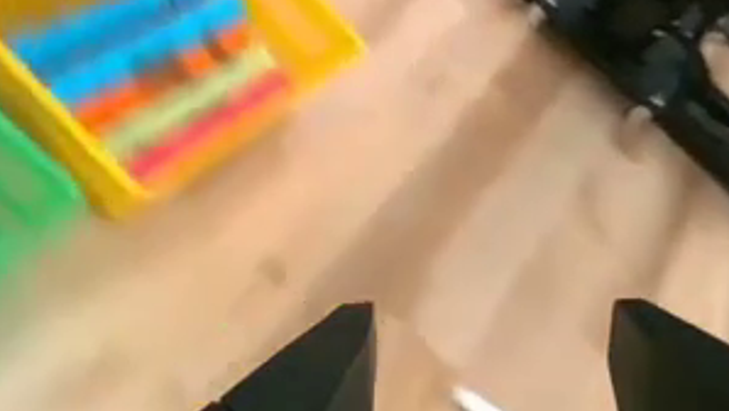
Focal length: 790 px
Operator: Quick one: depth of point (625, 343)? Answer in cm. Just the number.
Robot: 9.8
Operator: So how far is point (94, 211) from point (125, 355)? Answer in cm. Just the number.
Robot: 6.7
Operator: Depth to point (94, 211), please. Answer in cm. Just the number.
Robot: 35.6
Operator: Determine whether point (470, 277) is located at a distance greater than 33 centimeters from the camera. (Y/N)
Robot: Y
